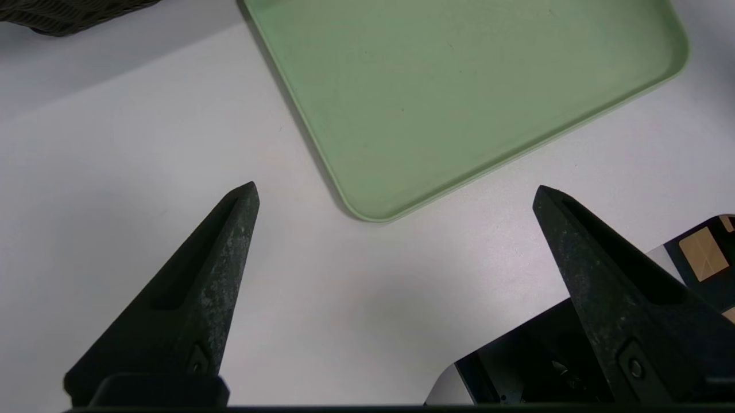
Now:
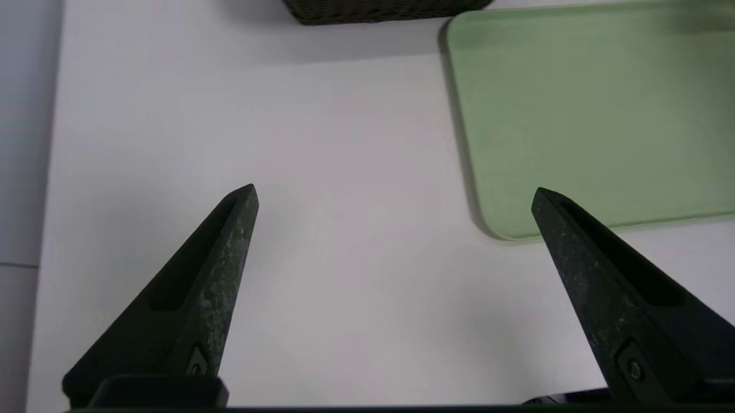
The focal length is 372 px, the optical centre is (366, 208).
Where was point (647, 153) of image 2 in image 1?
[505, 69]
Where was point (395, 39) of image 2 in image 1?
[187, 21]
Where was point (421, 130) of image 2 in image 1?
[253, 127]
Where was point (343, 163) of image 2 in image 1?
[177, 197]
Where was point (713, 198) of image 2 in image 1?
[579, 98]
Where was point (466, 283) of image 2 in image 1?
[353, 279]
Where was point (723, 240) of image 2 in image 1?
[595, 140]
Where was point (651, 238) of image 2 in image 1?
[528, 163]
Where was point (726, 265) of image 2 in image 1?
[601, 165]
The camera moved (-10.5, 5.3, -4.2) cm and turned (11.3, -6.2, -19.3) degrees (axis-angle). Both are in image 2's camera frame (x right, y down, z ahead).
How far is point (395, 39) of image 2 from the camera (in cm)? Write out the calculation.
Match in image 1: (187, 21)
Lens distortion: small
Without the rotation = (187, 21) rotated by (-11.3, 6.2, 19.3) degrees = (297, 74)
Disparity in x = 297 − 395 = -98 px
Pixels from centre = 297 − 366 = -69 px
Depth = (focal length × move right − pixels from centre × move ahead) ÷ disparity = (372 × (-10.5) − (-69) × (-4.2)) ÷ (-98) = (-3906 − 289.8) ÷ (-98) = -4195.8 ÷ (-98) = 42.8 cm
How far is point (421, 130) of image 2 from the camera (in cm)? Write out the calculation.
Match in image 1: (253, 127)
Lens distortion: small
Without the rotation = (253, 127) rotated by (-11.3, 6.2, 19.3) degrees = (317, 177)
Disparity in x = 317 − 421 = -104 px
Pixels from centre = 317 − 366 = -49 px
Depth = (focal length × move right − pixels from centre × move ahead) ÷ disparity = (372 × (-10.5) − (-49) × (-4.2)) ÷ (-104) = (-3906 − 205.8) ÷ (-104) = -4111.8 ÷ (-104) = 39.5 cm
